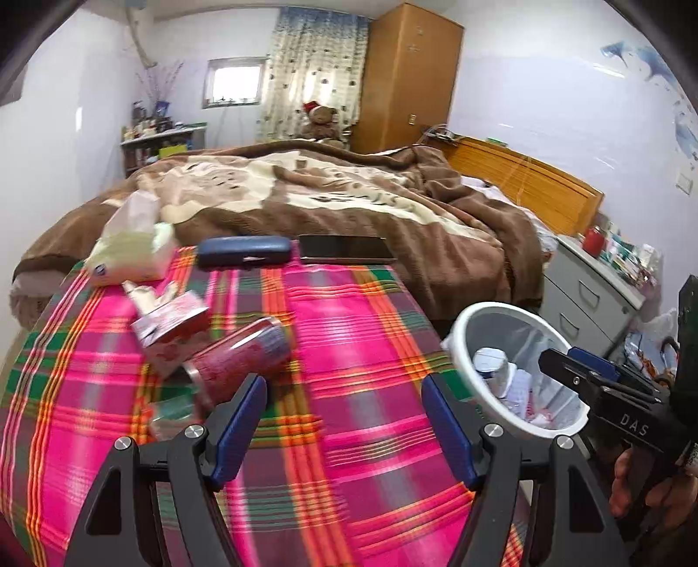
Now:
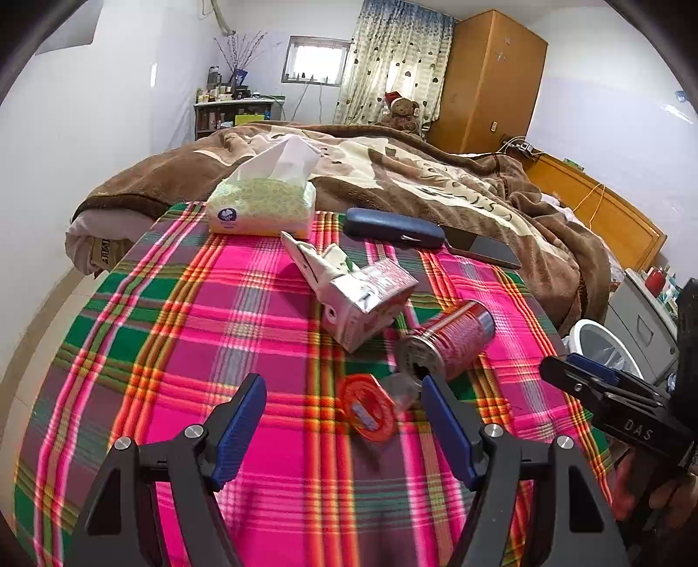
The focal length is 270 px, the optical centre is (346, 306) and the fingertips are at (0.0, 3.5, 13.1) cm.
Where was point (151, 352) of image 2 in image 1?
[50, 390]
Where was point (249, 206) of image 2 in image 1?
[114, 259]
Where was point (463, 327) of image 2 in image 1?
[231, 349]
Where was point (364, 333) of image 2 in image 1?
[168, 362]
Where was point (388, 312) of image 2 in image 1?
[195, 340]
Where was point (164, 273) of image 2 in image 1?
[61, 327]
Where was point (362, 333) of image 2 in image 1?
[165, 362]
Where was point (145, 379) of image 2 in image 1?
[46, 410]
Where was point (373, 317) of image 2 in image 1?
[168, 348]
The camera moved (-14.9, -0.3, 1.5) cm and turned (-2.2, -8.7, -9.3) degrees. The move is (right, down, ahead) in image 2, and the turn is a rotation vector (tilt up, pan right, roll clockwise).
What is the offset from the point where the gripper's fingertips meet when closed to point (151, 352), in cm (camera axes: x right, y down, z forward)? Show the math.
Match in image 1: (50, 390)
Lens distortion: too large to triangulate
Depth ≈ 17.5 cm
Right of the camera ≈ -15.9 cm
Down from the camera ≈ 3.8 cm
From the fingertips = (right, down, depth) − fingertips = (-15.9, 3.8, 17.5) − (0.0, 3.5, 13.1) = (-15.9, 0.3, 4.4) cm
If I closed now, would that point be between the fingertips? no
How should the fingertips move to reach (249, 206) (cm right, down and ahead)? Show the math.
Match in image 1: (114, 259)
Lens distortion: too large to triangulate
Depth ≈ 29.4 cm
Right of the camera ≈ -11.7 cm
Down from the camera ≈ -12.1 cm
From the fingertips = (right, down, depth) − fingertips = (-11.7, -12.1, 29.4) − (0.0, 3.5, 13.1) = (-11.7, -15.6, 16.3) cm
If I closed now, would that point be between the fingertips? no
